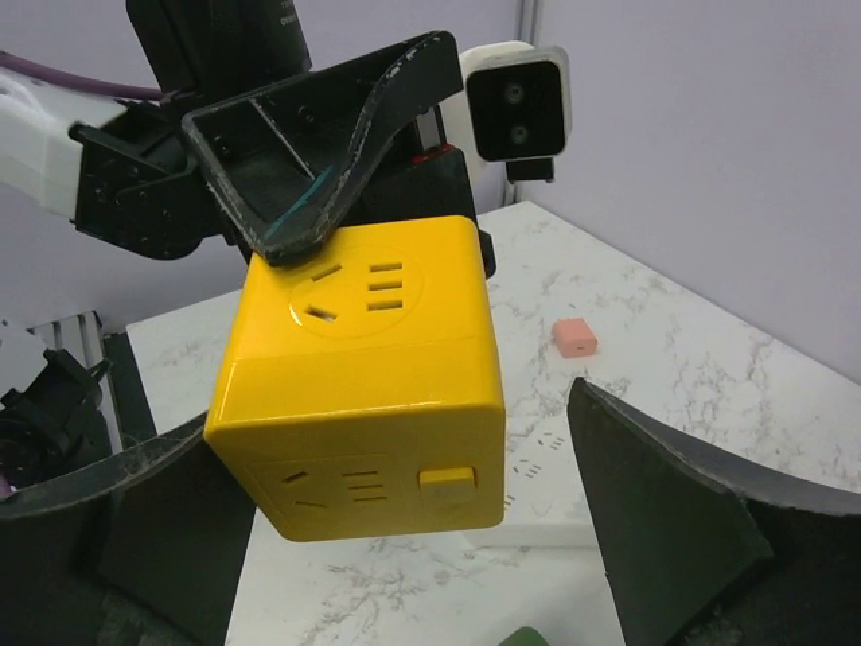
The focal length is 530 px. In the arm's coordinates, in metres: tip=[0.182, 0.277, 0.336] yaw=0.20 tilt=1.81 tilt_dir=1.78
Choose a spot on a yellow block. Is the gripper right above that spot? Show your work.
Yellow block: pixel (370, 378)
Going straight down, the gripper lands at: (421, 397)
Error right in the image ≈ -0.009 m
Error up in the image ≈ -0.032 m (measured parallel to the ground, though from here the point appears above the landing spot)
Image right, in the arm's axes = (cos(yaw), sin(yaw)) = (cos(0.20), sin(0.20)) = (0.980, 0.199)
Image up, in the arm's axes = (-sin(yaw), cos(yaw)) = (-0.199, 0.980)
Move = error right × image right + error up × image up = -0.009 × (0.980, 0.199) + (-0.032) × (-0.199, 0.980) = (-0.002, -0.033) m
Target = tip + move = (0.182, 0.277) + (-0.002, -0.033) = (0.180, 0.244) m
Distance to move = √((-0.002)² + (-0.033)²) = 0.033 m
Lined up (within 0.02 m)? 0.033 ≥ 0.02, so no
